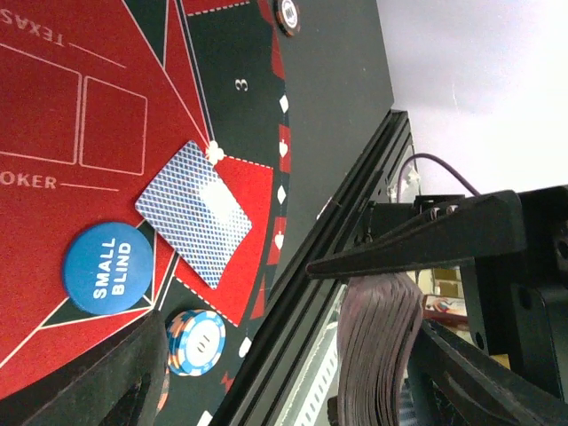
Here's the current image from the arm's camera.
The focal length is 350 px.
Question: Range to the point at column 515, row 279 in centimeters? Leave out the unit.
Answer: 12.6

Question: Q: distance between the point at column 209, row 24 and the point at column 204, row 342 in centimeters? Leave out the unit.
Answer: 21.6

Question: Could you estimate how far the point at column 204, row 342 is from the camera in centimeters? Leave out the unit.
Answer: 22.3

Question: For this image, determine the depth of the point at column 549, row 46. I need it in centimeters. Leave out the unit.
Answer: 51.6

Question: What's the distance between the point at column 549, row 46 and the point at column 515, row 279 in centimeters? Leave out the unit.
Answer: 57.0

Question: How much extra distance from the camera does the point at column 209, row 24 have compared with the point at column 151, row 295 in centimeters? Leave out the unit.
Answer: 3.7

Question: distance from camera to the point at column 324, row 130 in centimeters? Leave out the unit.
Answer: 39.2

